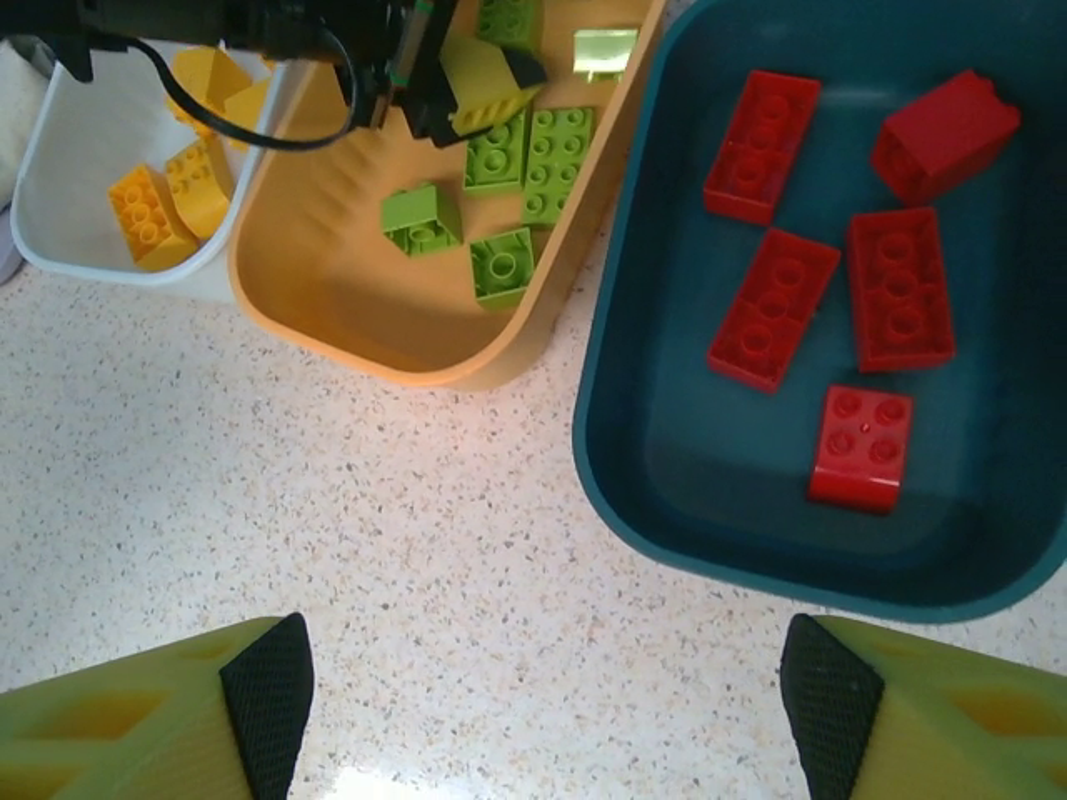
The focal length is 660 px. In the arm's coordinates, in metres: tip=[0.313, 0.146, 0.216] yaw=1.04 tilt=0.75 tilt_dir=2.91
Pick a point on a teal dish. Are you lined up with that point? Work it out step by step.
Teal dish: at (751, 450)
Spot straight below the gripper: (671, 597)
Error right in the image ≈ 0.039 m
Error up in the image ≈ 0.062 m
Image right, in the arm's axes = (cos(yaw), sin(yaw)) = (cos(1.04), sin(1.04)) = (0.506, 0.862)
Image up, in the arm's axes = (-sin(yaw), cos(yaw)) = (-0.862, 0.506)
Move = error right * image right + error up * image up = 0.039 * (0.506, 0.862) + 0.062 * (-0.862, 0.506) = (-0.034, 0.065) m
New position = tip + move = (0.313, 0.146) + (-0.034, 0.065) = (0.279, 0.211) m
Length of the move = sqrt((-0.034)^2 + 0.065^2) = 0.073 m
Lined up (within 0.02 m)? 0.073 >= 0.02, so no
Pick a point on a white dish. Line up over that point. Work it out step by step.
White dish: at (84, 184)
Spot straight below the gripper: (671, 597)
Error right in the image ≈ -0.334 m
Error up in the image ≈ 0.243 m
Image right, in the arm's axes = (cos(yaw), sin(yaw)) = (cos(1.04), sin(1.04)) = (0.506, 0.862)
Image up, in the arm's axes = (-sin(yaw), cos(yaw)) = (-0.862, 0.506)
Move = error right * image right + error up * image up = -0.334 * (0.506, 0.862) + 0.243 * (-0.862, 0.506) = (-0.378, -0.165) m
New position = tip + move = (0.313, 0.146) + (-0.378, -0.165) = (-0.065, -0.019) m
Length of the move = sqrt((-0.378)^2 + (-0.165)^2) = 0.412 m
Lined up already (within 0.02 m)? 0.412 >= 0.02, so no
